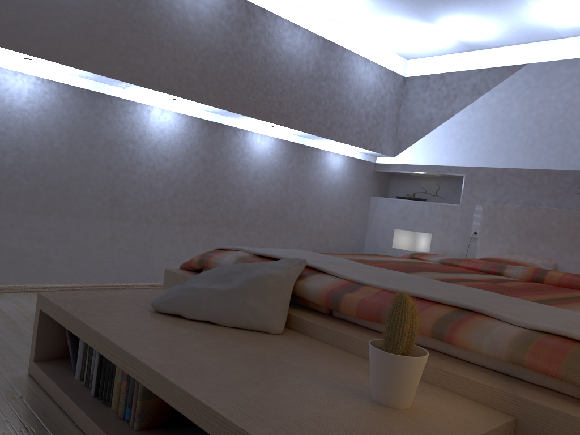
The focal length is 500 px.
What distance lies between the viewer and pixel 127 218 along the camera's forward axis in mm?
3491

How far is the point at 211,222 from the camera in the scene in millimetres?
3979

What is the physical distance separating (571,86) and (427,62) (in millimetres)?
1407

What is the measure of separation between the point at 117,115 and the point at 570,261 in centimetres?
348

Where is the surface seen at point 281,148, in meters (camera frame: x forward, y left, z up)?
(4.40, 0.07, 0.60)

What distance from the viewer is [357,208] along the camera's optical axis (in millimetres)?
5214

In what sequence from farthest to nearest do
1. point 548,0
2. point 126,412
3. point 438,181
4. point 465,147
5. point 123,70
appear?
point 438,181, point 465,147, point 548,0, point 123,70, point 126,412

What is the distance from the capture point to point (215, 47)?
3.57m

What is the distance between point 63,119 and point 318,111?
208 centimetres

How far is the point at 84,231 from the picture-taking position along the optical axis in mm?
3297

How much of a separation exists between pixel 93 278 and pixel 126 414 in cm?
210

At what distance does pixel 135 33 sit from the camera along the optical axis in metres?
3.16

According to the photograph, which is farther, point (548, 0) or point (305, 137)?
point (305, 137)

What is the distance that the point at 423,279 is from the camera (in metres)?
2.12

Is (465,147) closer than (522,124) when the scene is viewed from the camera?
No

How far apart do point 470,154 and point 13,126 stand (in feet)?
12.0

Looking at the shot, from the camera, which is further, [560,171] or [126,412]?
[560,171]

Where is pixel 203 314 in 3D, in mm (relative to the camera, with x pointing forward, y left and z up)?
(1721, 298, -333)

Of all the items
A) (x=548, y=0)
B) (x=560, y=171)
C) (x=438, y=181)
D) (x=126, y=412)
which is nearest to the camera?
(x=126, y=412)

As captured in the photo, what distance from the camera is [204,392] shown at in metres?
1.12

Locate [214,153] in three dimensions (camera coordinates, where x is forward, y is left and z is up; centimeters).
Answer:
(393, 59, 50)

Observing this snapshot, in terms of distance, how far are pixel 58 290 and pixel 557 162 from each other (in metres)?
3.83

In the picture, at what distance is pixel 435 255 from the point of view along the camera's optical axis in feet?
12.0
